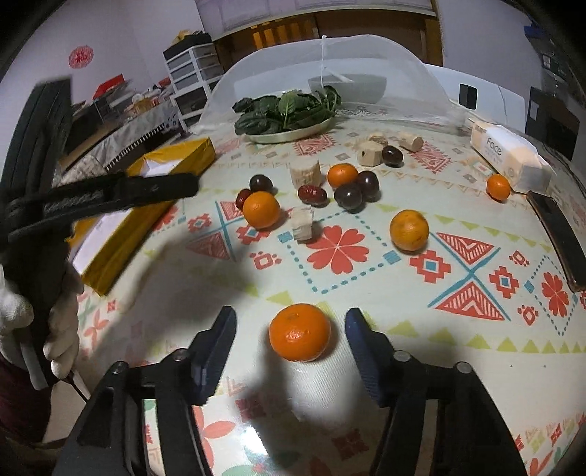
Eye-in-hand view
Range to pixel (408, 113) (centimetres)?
32.6 cm
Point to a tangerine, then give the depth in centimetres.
(300, 337), 11.4 cm
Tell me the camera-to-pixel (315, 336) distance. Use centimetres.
11.5 cm
